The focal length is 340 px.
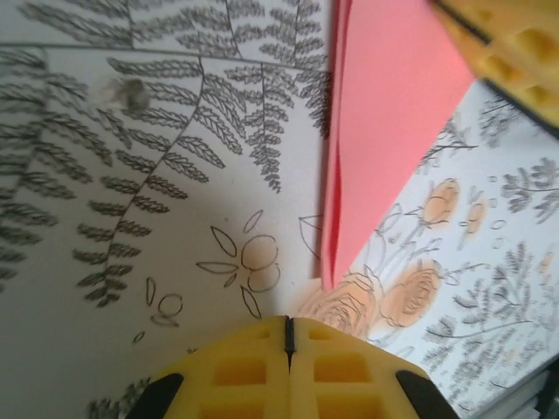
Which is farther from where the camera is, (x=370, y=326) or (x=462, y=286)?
(x=462, y=286)

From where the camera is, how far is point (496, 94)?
118 millimetres

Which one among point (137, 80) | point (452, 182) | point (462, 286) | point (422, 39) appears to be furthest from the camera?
point (462, 286)

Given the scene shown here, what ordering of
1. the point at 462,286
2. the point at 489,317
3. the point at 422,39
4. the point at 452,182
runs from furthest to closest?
the point at 489,317
the point at 462,286
the point at 452,182
the point at 422,39

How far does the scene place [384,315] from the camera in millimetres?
127

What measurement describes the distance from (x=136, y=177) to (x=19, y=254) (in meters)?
0.02

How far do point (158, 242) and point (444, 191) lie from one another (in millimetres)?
98

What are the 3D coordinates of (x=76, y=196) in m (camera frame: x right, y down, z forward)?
(-0.038, -0.002, 0.062)

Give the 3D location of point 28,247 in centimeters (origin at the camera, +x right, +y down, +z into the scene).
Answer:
(-4.6, 0.7, 6.0)

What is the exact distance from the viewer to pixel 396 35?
8.5cm

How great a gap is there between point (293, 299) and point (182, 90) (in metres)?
0.06

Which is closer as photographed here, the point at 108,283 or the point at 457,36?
the point at 108,283

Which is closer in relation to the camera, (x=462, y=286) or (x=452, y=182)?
(x=452, y=182)

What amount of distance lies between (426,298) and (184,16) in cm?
13.0

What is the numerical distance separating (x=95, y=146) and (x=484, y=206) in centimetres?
14.1

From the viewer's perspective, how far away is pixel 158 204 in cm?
7.0

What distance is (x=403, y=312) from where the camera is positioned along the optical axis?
0.13 m

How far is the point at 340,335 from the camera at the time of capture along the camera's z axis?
7.8cm

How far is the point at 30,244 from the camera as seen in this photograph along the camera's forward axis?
2.38 inches

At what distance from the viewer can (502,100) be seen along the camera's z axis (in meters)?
0.12

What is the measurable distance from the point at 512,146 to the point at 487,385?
16.5 cm

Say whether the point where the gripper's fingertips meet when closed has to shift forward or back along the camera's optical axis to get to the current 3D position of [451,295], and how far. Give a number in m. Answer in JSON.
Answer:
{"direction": "forward", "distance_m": 0.055}

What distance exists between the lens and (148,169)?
67 millimetres

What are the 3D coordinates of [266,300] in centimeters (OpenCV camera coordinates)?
(-0.4, 2.5, 9.4)

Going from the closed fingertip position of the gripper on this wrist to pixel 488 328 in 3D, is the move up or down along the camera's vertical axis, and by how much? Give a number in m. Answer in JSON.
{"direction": "down", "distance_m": 0.031}

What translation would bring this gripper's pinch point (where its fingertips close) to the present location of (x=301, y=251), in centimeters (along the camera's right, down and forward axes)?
(0.4, -2.3, 0.1)

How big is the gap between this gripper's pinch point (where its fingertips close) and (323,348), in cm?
2.3
